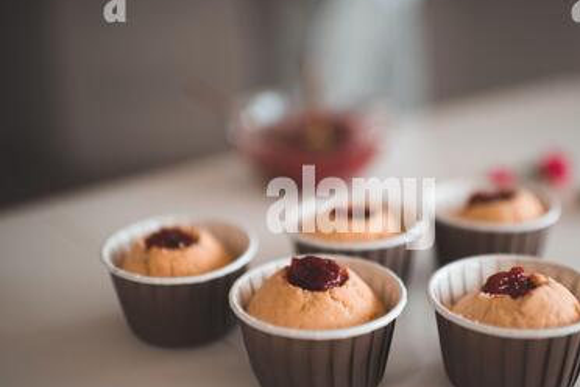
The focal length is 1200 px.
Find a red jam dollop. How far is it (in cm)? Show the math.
Pixel: (315, 273)
Opposite edges: (287, 270), (346, 276)
Span in the image = √((346 − 287)² + (276 − 270)²) = 59 px
True span ≈ 2.5 cm
Depth = focal length × true span ÷ span in the image = 1200 × 2.5 ÷ 59 = 50.8 cm
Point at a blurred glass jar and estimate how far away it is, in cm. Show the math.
Pixel: (304, 136)
Opposite edges: (228, 128), (379, 145)
Span in the image = √((379 − 228)² + (145 − 128)²) = 152 px
True span ≈ 9.1 cm
Depth = focal length × true span ÷ span in the image = 1200 × 9.1 ÷ 152 = 71.8 cm
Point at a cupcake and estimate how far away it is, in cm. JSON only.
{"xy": [515, 328], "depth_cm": 47.8}
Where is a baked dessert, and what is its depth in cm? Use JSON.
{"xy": [521, 301], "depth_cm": 48.5}
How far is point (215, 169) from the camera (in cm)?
76.8
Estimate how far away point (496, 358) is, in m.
0.479
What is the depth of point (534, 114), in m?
0.891
